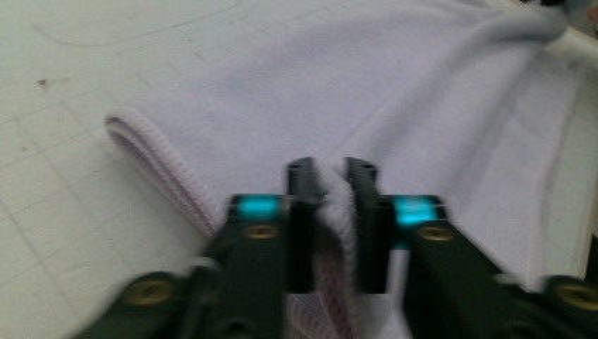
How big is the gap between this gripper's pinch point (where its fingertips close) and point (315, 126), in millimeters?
58

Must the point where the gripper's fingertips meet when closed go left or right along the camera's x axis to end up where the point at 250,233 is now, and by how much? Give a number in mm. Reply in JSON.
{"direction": "left", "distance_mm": 21}

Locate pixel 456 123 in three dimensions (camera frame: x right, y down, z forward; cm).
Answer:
(9.8, -2.9, 19.1)

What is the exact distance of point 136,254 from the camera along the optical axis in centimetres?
11.7

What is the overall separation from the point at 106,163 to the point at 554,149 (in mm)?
280

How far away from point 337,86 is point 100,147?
13.0 cm

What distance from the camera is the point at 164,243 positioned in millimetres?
121

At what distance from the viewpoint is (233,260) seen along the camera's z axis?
0.06m

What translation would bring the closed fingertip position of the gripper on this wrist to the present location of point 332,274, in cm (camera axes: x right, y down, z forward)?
(0.0, 2.3, -2.6)

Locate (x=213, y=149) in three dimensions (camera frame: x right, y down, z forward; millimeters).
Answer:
(-34, -8, 122)

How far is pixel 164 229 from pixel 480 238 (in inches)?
5.70

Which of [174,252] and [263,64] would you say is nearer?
[174,252]

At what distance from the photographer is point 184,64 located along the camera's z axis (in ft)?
0.61

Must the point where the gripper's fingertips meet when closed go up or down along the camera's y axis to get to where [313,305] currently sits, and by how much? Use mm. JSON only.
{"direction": "down", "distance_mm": 33}

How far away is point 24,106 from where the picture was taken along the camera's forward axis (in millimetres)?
145

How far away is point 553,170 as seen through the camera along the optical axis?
20.3 centimetres

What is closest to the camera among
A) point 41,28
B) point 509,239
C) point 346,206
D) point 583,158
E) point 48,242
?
point 346,206

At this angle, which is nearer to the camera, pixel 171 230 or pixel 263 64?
pixel 171 230

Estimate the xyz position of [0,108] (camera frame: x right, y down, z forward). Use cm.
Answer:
(-13.9, -2.9, 14.2)

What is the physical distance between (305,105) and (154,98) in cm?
7.7

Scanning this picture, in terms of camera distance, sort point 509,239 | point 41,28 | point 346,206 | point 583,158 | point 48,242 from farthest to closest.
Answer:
1. point 583,158
2. point 41,28
3. point 509,239
4. point 48,242
5. point 346,206

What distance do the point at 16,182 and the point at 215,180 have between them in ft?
0.28

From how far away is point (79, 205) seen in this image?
0.403 ft

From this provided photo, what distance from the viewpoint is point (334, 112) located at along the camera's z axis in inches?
6.79

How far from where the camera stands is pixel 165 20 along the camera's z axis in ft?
0.69

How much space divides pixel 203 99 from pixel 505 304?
0.14m

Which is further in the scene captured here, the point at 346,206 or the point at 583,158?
the point at 583,158
